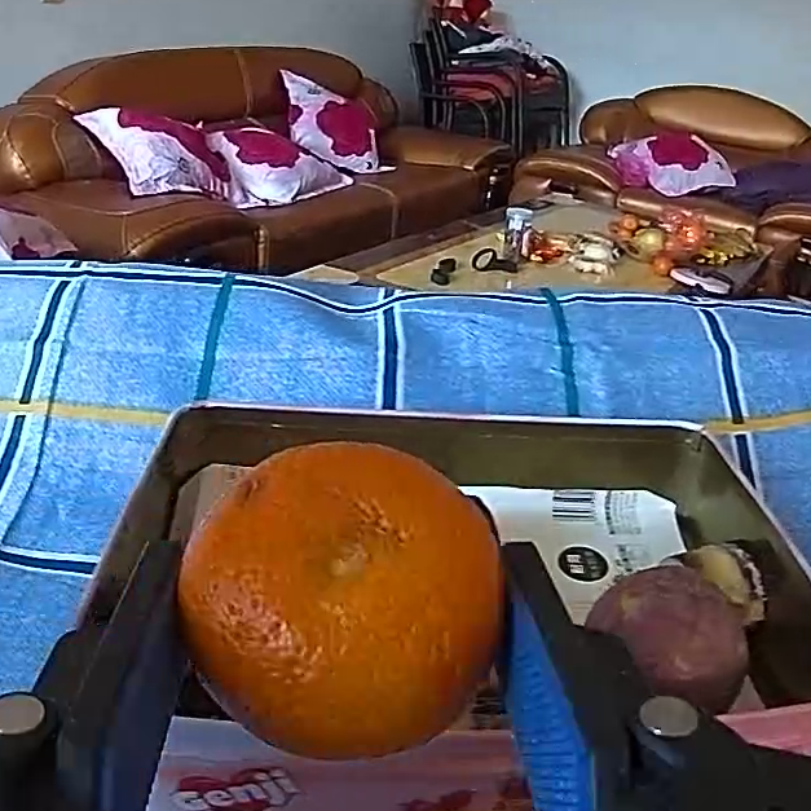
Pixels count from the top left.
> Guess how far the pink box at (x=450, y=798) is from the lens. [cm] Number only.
15.4
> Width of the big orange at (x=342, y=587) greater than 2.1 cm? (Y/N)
Y.
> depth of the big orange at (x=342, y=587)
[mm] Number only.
93
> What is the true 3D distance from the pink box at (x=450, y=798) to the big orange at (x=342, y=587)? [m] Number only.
0.095
